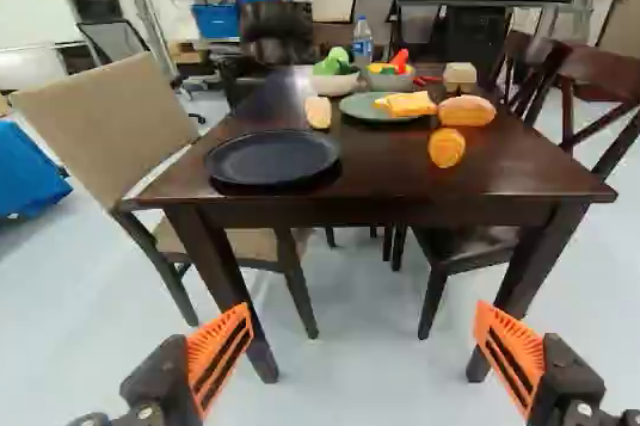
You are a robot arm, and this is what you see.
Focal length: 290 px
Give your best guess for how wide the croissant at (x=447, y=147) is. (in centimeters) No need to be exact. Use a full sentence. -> From the image, the width of the croissant at (x=447, y=147) is estimated at 7 centimeters.
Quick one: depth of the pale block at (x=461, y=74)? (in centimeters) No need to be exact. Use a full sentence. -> The distance from the camera to the pale block at (x=461, y=74) is 90 centimeters.
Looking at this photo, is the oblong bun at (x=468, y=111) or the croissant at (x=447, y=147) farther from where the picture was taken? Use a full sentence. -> Between the oblong bun at (x=468, y=111) and the croissant at (x=447, y=147), the one lying at greater depth is the oblong bun.
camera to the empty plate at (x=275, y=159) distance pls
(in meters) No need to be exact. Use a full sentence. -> The empty plate at (x=275, y=159) appears at a camera distance of 0.54 meters.
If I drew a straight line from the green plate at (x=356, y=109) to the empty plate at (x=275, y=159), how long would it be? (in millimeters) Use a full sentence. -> The 3D distance between the green plate at (x=356, y=109) and the empty plate at (x=275, y=159) comes to 338 millimeters.
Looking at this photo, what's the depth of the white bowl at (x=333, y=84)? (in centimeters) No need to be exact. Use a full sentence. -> The camera sees the white bowl at (x=333, y=84) at a depth of 85 centimeters.
